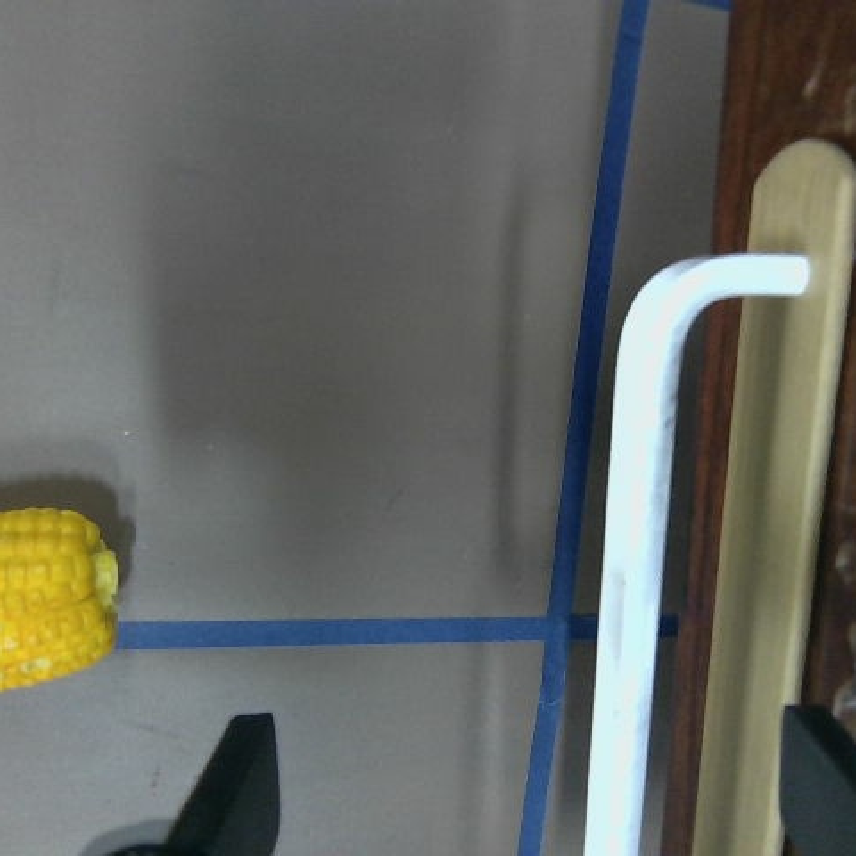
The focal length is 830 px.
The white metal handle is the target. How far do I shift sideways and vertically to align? The move is 0.03 m to the right and 0.08 m up.
